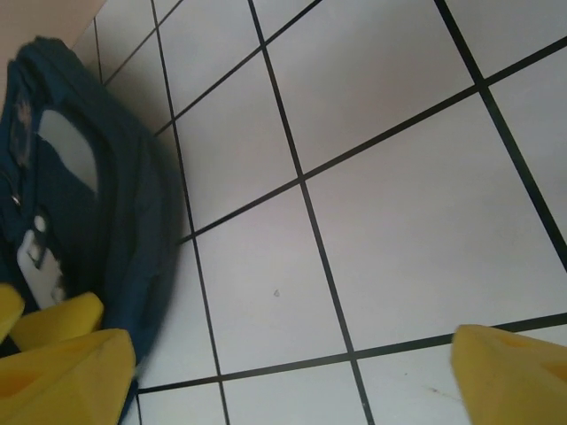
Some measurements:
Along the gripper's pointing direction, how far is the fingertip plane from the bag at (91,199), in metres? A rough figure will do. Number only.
0.16
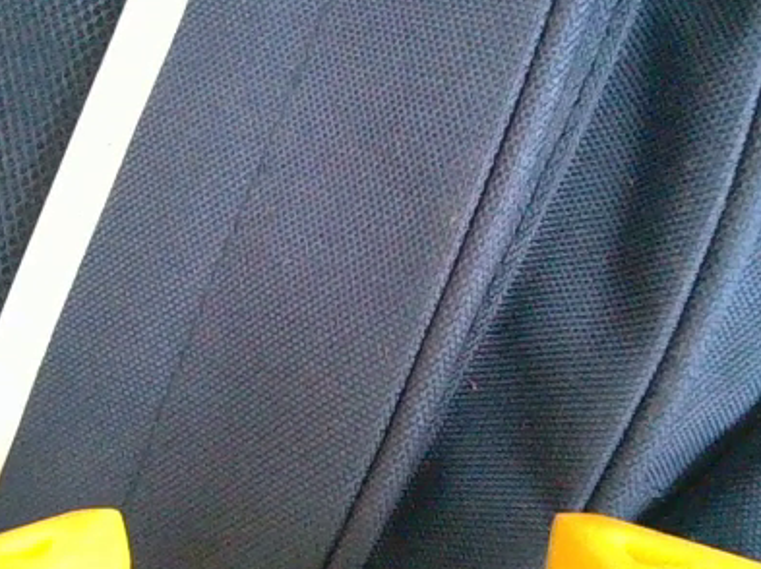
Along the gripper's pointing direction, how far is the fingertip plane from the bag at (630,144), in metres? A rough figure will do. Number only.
0.03
